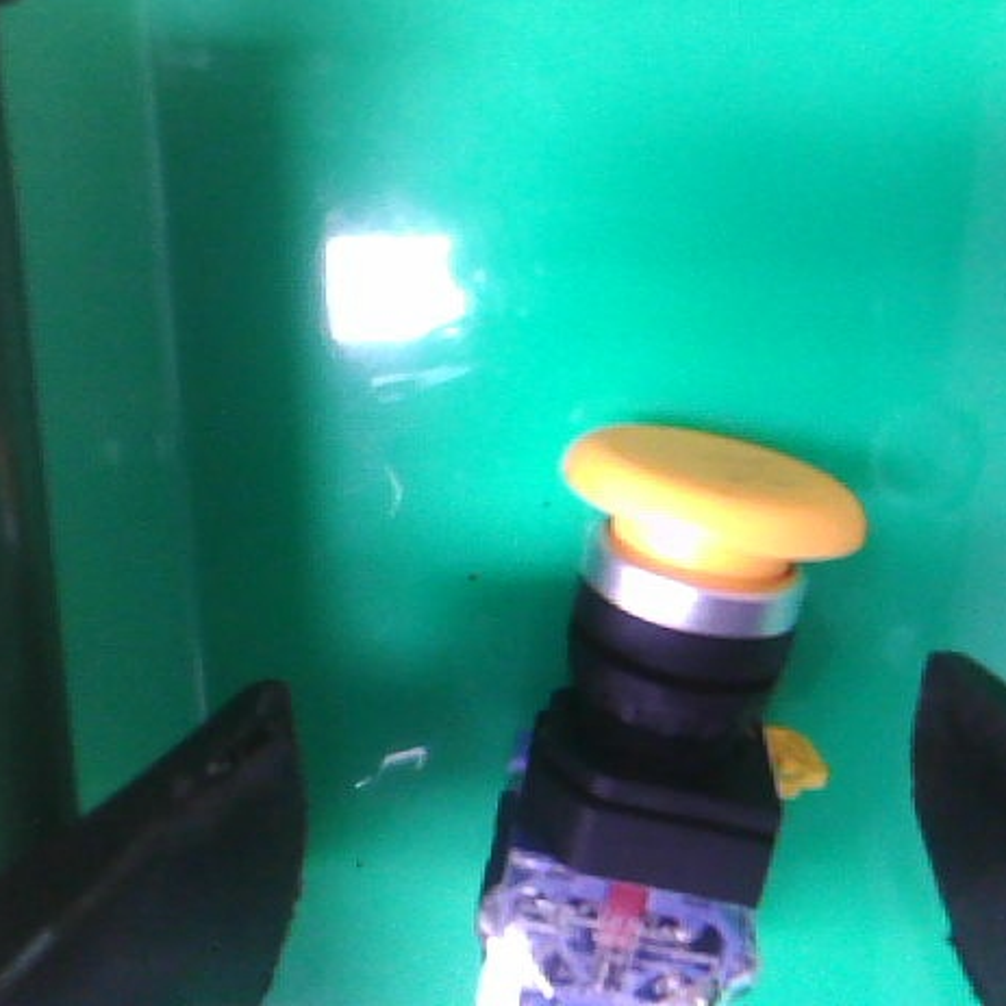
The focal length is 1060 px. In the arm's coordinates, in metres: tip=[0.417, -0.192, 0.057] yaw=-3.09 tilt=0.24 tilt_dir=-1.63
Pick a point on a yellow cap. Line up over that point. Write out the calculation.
Yellow cap: pixel (707, 507)
Spot straight below the gripper: (618, 748)
Gap right in the image ≈ 0.011 m
Gap up in the image ≈ 0.025 m
Image right, in the arm's axes = (cos(yaw), sin(yaw)) = (cos(-3.09), sin(-3.09)) = (-0.999, -0.052)
Image up, in the arm's axes = (-sin(yaw), cos(yaw)) = (0.052, -0.999)
Move = gap right · image right + gap up · image up = 0.011 · (-0.999, -0.052) + 0.025 · (0.052, -0.999) = (-0.010, -0.026) m
Goal = tip + move = (0.417, -0.192) + (-0.010, -0.026) = (0.407, -0.218) m
Length of the move = √((-0.010)² + (-0.026)²) = 0.028 m
Lined up before the move (within 0.02 m)? 0.028 ≥ 0.02, so no
